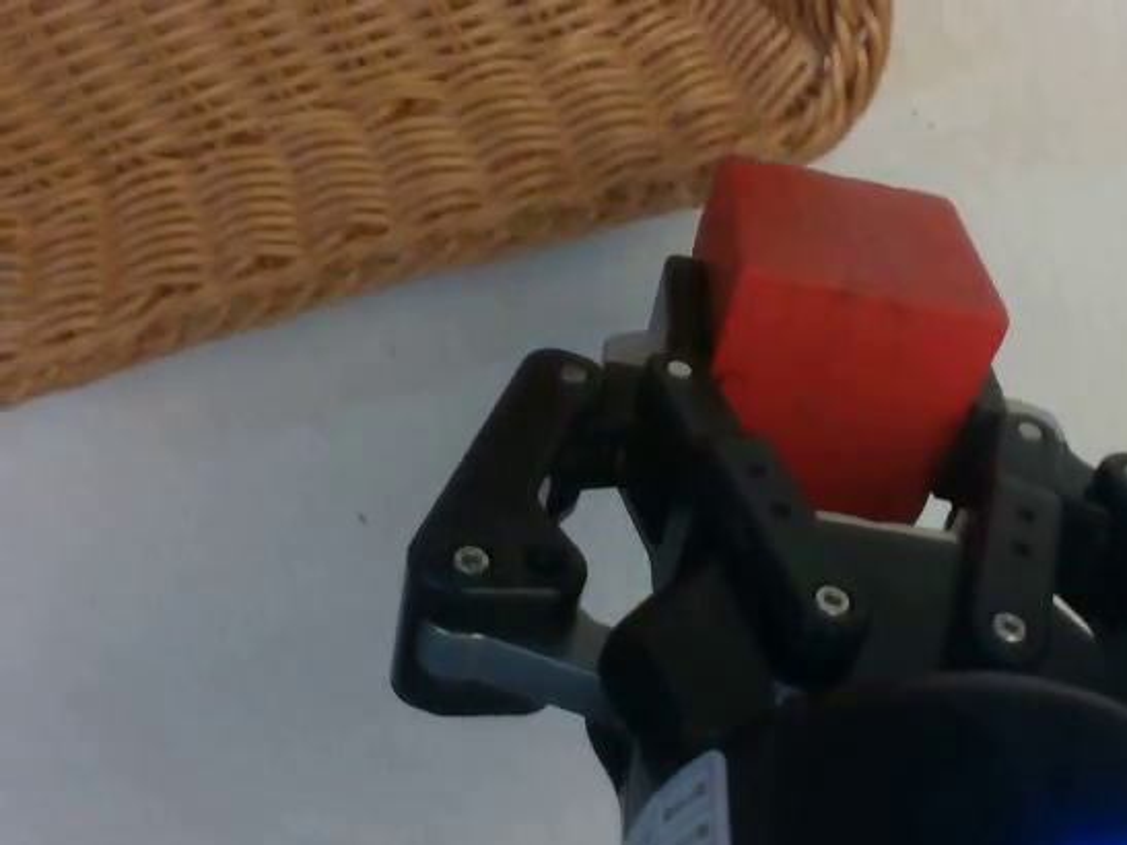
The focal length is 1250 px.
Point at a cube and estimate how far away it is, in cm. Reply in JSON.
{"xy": [849, 359], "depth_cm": 19.8}
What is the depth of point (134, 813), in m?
0.512
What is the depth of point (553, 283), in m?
0.394
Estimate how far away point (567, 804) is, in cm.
54.1
